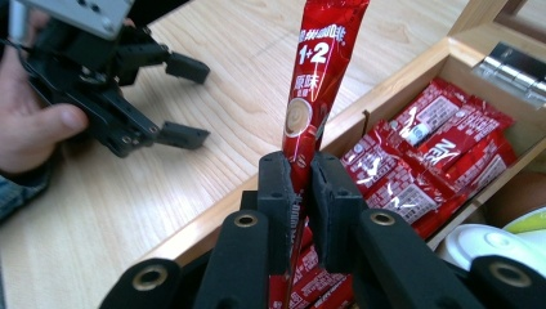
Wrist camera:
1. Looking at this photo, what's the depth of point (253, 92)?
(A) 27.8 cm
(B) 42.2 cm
(A)
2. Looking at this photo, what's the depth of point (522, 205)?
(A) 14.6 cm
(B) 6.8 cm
(A)
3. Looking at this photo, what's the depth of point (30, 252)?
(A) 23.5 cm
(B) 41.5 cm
(A)
